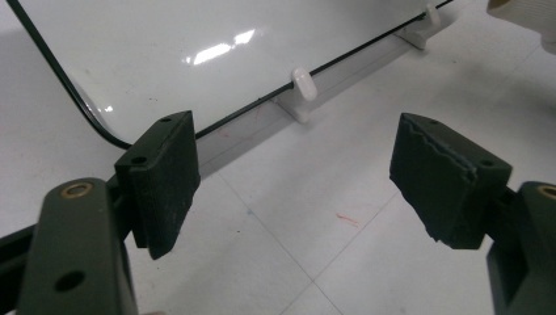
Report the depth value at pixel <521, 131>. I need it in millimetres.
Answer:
232 mm
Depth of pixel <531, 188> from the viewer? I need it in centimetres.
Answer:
7.0 cm
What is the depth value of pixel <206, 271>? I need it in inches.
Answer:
5.5 in
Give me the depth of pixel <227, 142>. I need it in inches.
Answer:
7.3 in
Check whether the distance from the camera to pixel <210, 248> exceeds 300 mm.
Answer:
no
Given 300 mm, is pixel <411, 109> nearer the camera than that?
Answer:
yes
